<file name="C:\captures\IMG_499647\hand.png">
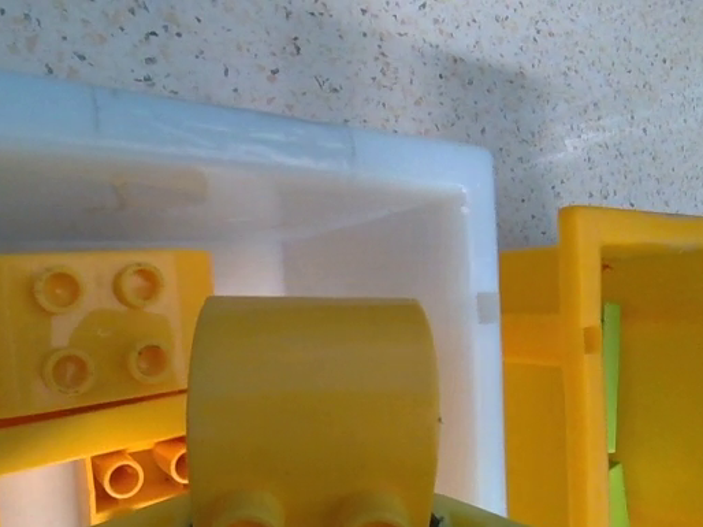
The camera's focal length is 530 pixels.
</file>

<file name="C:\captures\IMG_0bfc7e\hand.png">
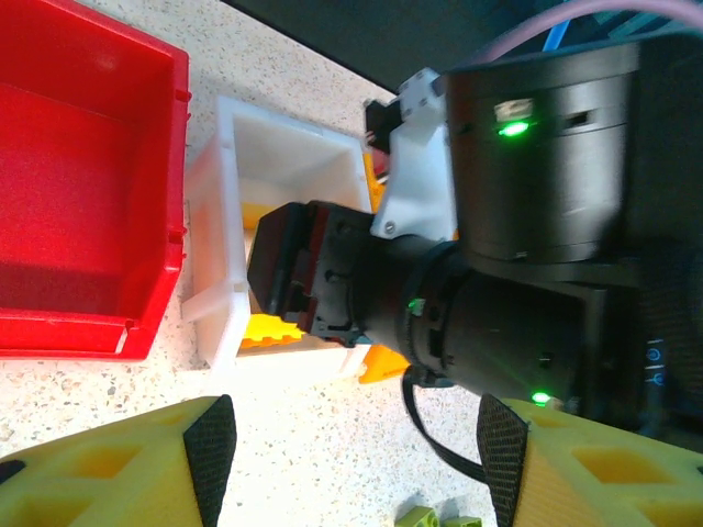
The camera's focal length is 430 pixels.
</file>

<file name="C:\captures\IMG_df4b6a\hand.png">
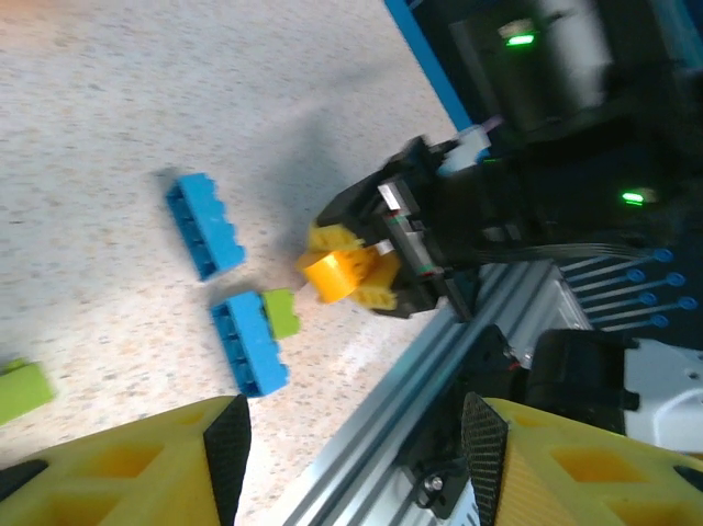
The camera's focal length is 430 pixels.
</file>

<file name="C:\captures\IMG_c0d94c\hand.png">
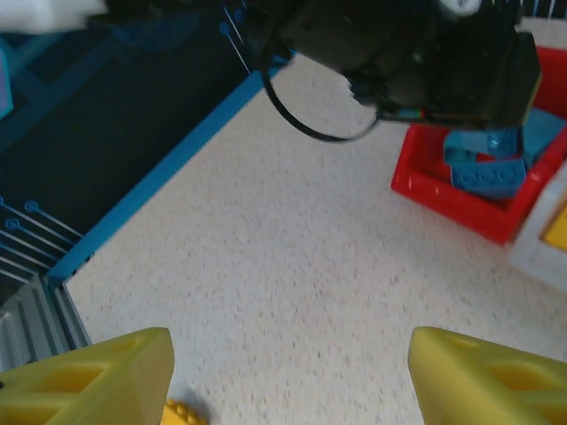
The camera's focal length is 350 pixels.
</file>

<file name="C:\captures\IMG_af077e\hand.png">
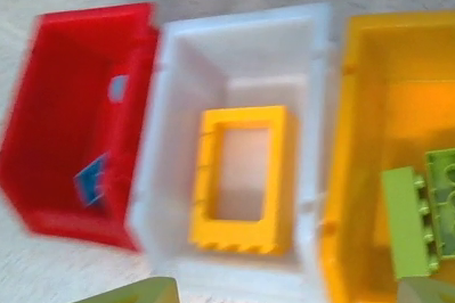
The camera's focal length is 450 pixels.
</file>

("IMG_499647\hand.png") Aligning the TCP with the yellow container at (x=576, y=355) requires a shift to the right.
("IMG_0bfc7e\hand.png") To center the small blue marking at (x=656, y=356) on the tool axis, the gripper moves 3.0 inches right and 0.1 inches up.
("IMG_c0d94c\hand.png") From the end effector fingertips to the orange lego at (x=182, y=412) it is 11.5 inches.
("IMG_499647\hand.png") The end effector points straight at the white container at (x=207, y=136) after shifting 0.7 inches left and 2.4 inches up.
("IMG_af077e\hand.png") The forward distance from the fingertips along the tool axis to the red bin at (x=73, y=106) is 11.6 inches.
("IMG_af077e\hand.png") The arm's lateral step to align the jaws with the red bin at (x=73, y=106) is 7.3 inches left.
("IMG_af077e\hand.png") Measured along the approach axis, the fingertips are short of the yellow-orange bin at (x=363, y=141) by 6.4 inches.
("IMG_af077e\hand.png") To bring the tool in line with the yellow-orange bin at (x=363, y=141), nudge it right.
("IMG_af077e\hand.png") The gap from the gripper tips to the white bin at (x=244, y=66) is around 10.5 inches.
